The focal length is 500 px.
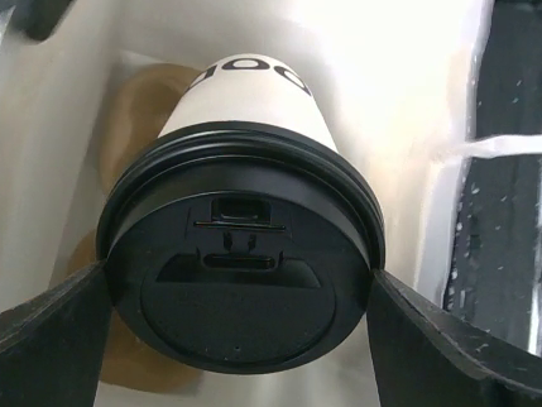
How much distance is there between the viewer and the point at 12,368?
0.274 ft

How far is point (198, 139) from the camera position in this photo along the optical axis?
129mm

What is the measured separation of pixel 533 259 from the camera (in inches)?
15.13

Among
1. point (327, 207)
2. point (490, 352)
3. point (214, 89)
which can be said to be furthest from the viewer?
point (214, 89)

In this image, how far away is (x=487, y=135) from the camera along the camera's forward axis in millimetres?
406

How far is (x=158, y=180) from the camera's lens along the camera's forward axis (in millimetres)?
131

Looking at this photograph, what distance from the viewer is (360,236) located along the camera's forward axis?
0.446ft

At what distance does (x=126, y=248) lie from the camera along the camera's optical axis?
0.132 metres

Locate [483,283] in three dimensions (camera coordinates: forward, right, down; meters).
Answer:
(0.385, 0.165, 0.063)

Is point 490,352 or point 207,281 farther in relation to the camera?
point 207,281

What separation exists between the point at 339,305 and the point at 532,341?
0.299m

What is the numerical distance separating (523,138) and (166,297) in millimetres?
359

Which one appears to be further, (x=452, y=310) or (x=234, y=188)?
(x=452, y=310)

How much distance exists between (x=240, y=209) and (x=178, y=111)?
0.200 ft

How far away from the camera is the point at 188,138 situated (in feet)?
0.425

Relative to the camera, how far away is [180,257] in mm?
136

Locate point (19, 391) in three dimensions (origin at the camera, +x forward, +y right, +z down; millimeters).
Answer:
(86, -45, 34)

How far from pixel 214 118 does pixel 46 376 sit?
0.085 m

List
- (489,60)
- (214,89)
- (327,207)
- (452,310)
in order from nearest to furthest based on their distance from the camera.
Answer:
(327,207)
(214,89)
(452,310)
(489,60)

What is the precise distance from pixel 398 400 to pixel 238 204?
0.061m

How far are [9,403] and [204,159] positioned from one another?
71 millimetres

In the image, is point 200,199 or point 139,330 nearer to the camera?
point 200,199

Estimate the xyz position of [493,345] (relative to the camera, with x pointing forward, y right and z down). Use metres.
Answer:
(0.090, 0.041, 0.026)
